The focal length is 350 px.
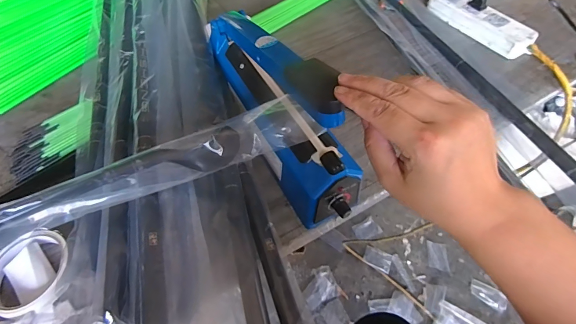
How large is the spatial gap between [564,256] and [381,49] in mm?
413

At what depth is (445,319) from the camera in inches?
40.69

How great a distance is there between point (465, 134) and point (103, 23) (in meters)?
0.559

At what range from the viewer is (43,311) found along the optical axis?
0.338m

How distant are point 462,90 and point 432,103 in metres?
0.336

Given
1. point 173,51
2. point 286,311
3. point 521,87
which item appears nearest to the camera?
point 286,311

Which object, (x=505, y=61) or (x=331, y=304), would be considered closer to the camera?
(x=505, y=61)

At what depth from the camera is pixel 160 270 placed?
288 millimetres

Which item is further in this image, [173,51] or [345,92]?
[173,51]

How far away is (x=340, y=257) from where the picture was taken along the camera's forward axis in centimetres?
117.0

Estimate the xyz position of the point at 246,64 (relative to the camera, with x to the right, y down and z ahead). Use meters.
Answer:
(-0.053, -0.123, 0.429)

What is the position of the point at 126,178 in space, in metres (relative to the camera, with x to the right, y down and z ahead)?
(-0.144, 0.015, 0.300)

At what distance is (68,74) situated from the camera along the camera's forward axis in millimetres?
532

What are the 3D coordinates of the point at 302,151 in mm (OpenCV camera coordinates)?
(13, -12, 366)

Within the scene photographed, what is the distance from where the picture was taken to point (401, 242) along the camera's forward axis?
119.2 cm

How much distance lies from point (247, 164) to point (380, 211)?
0.940 meters

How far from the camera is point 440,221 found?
252mm

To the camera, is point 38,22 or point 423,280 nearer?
point 38,22

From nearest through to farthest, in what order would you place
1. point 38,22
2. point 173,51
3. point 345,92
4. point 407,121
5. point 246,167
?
point 407,121 → point 345,92 → point 246,167 → point 173,51 → point 38,22

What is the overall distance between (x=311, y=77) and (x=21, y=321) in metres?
0.362

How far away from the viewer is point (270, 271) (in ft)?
1.053

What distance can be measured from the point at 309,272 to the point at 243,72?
850 mm

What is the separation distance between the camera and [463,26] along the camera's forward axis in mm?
582
